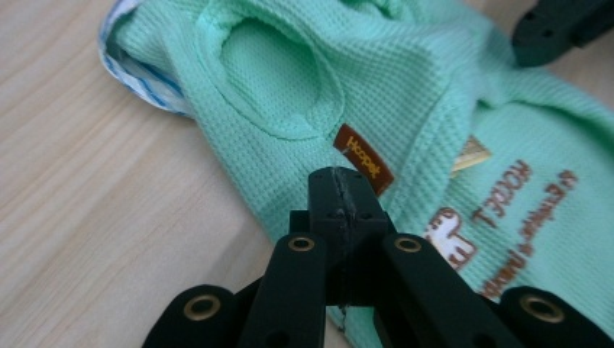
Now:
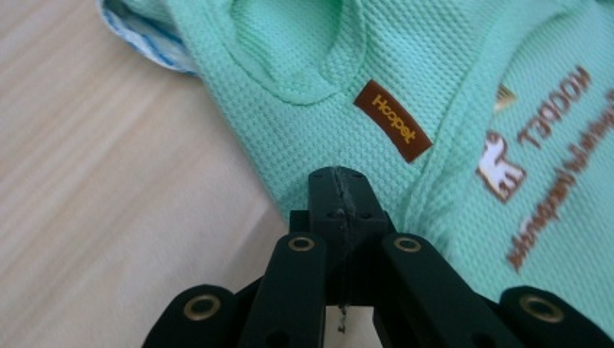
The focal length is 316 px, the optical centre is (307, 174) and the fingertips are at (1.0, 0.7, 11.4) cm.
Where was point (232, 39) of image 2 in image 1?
[224, 82]
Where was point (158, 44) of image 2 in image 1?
[153, 86]
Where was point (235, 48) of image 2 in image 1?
[226, 90]
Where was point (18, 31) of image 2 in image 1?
[17, 77]
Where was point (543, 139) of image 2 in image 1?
[496, 223]
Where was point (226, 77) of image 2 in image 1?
[219, 114]
